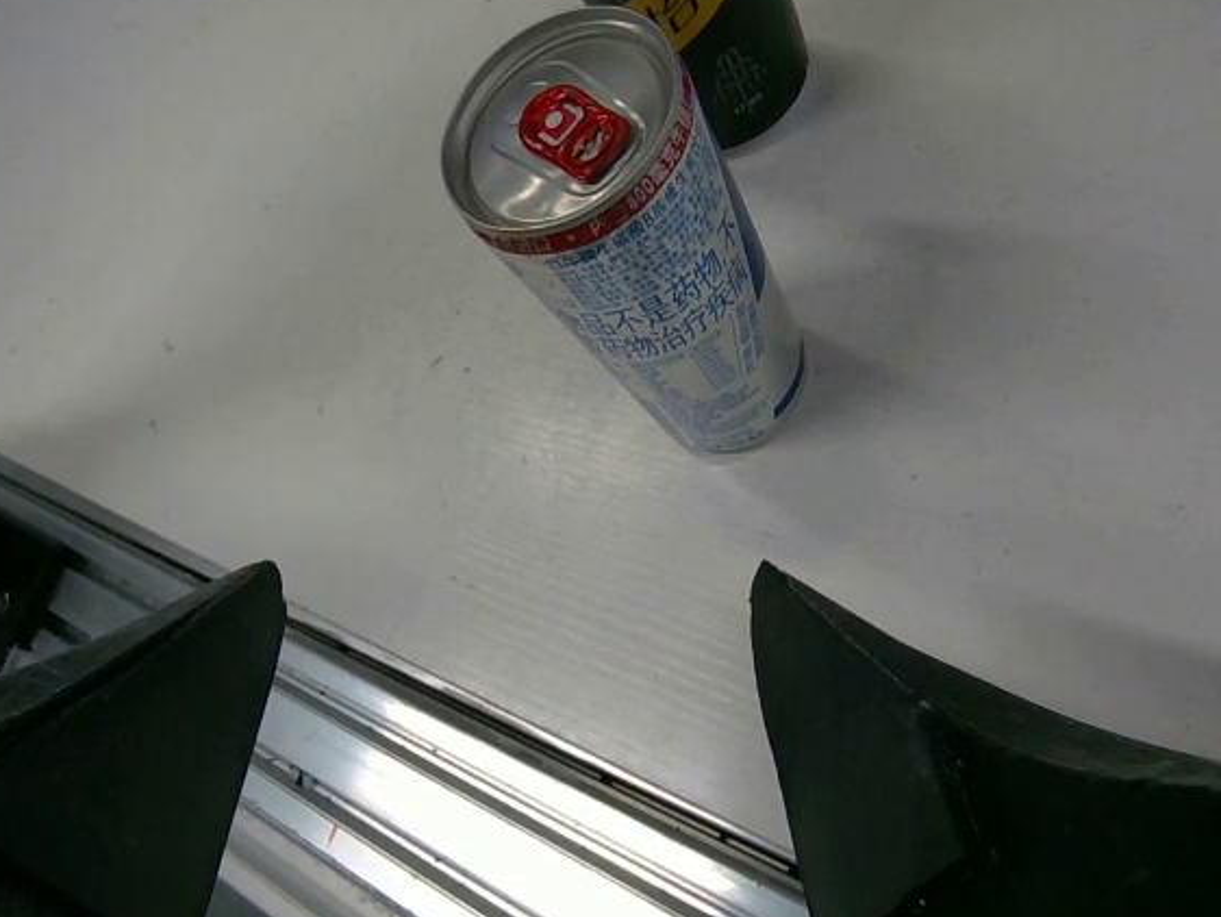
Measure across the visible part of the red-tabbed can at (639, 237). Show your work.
Real size ≈ 4.9 cm
Opposite edges: (527, 285), (738, 195)
Apparent size = √((738 - 527)² + (285 - 195)²) = 229 px
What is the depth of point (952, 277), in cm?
25.4
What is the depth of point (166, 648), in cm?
10.6
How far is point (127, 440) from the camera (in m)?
0.409
